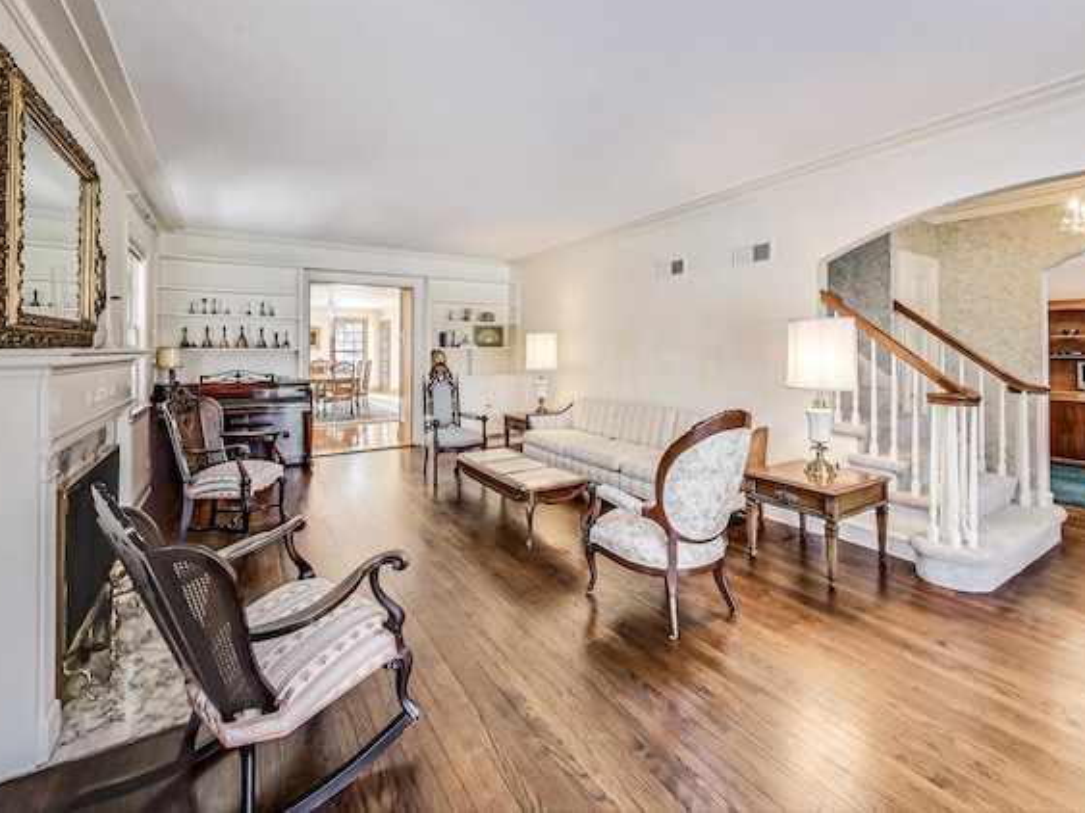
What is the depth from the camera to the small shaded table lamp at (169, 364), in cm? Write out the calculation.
Opposite edges: (169, 346), (169, 384)
Real size parallel to the image plane ≈ 38.2 cm
Apparent size = 384 − 346 = 38 px
Focal length ≈ 550 px
Depth = focal length × real size / apparent size = 550 × 38.2 / 38 = 552.9 cm
